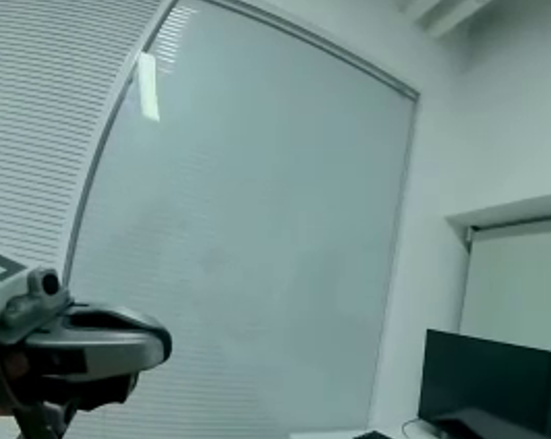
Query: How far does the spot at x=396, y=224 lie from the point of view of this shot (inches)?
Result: 51.5 in or so.
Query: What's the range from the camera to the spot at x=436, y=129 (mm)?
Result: 1472 mm from the camera.
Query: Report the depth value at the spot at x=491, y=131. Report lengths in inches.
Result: Roughly 49.8 in.
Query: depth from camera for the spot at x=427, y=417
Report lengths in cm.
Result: The spot at x=427, y=417 sits about 89.7 cm away.
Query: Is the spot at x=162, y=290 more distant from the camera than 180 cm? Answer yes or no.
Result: no
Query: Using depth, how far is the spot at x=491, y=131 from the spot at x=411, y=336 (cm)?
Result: roughly 105.6 cm
